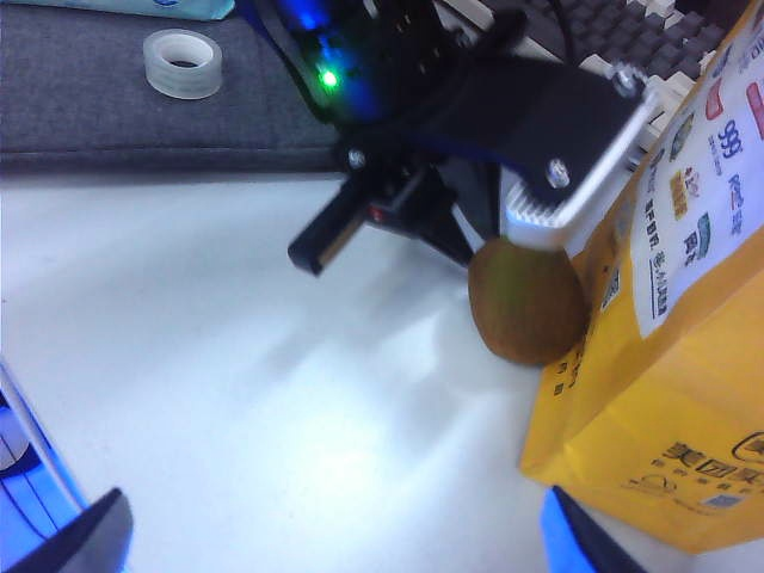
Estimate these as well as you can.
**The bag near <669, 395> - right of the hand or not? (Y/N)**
Y

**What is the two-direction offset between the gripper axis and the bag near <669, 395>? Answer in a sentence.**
The alignment correction needed for the bag near <669, 395> in the gripper's frame is 101 mm to the right and 45 mm down.

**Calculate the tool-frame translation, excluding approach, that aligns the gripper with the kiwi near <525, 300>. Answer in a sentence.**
Shift 72 mm to the right and 63 mm down.

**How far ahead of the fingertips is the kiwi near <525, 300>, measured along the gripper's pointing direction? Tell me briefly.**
Roughly 160 mm.

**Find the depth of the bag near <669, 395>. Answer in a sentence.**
That's 182 mm.

